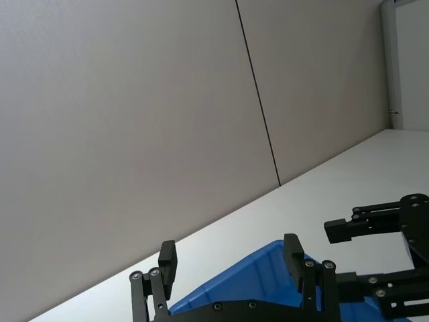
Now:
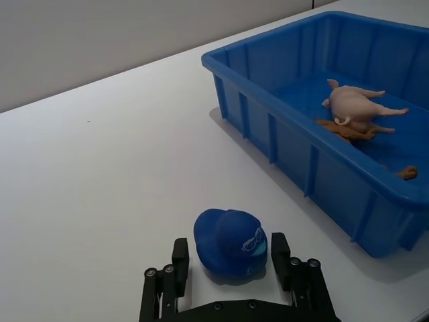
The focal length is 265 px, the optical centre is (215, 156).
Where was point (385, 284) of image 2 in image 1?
out of view
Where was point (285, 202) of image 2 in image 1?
out of view
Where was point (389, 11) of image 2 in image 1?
[342, 190]
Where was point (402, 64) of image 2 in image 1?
[344, 308]
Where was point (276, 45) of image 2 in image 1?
[234, 287]
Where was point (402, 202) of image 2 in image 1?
out of view
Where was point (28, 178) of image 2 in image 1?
out of view
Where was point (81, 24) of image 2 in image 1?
[75, 250]
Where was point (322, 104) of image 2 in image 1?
out of view
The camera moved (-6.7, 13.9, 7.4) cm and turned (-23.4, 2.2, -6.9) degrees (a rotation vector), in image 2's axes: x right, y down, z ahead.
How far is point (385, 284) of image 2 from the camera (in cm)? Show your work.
Match in image 1: out of view, so can't triangulate
Estimated depth ≈ 15.5 cm
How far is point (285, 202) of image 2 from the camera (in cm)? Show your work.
Match in image 1: out of view, so can't triangulate
Estimated depth ≈ 20.8 cm
